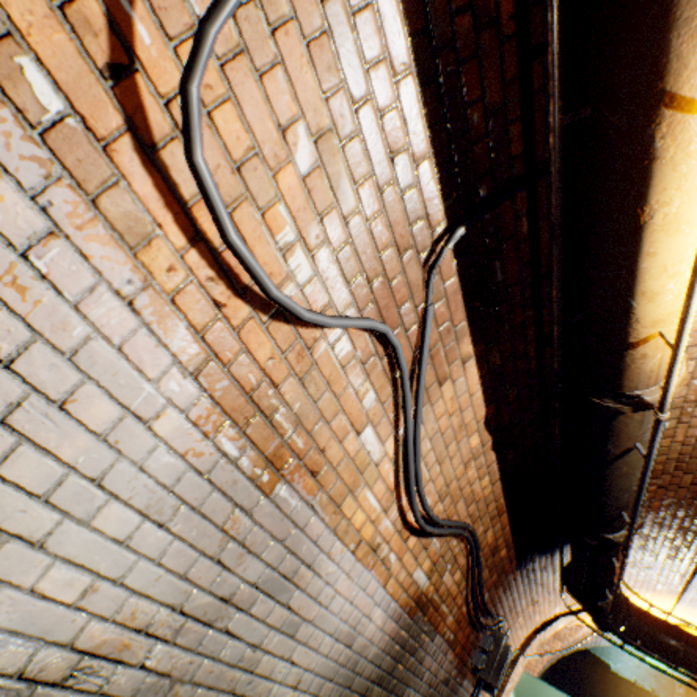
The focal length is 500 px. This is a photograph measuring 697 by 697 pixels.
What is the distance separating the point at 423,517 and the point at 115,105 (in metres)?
2.80

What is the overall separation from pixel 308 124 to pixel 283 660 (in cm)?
228

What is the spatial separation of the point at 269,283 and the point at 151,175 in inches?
16.3

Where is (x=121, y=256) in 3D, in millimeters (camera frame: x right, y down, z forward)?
(-542, -221, 1233)

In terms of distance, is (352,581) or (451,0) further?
(352,581)

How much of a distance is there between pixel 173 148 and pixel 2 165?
1.21 ft

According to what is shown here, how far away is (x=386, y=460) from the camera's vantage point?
259 centimetres

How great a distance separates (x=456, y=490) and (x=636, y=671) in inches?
1172

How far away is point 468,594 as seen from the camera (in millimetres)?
4587

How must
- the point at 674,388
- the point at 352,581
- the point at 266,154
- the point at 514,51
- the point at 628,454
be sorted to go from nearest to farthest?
the point at 266,154
the point at 514,51
the point at 674,388
the point at 352,581
the point at 628,454

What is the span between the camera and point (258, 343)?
1657 mm

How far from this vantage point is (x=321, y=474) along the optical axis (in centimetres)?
217

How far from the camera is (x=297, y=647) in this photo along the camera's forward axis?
7.94ft

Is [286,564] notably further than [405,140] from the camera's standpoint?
Yes

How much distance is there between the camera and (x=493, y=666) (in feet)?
18.6

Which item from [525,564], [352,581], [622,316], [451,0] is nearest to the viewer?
[451,0]

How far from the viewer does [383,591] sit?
3062mm

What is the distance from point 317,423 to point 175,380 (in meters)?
0.72

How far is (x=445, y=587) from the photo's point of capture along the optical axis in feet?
13.1

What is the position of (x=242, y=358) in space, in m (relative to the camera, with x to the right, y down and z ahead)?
(-0.34, 0.03, 1.63)

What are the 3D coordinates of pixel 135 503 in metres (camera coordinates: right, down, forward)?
(-0.60, 0.44, 1.47)

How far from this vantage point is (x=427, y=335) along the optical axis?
2.33 m

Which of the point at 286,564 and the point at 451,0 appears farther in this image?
the point at 286,564
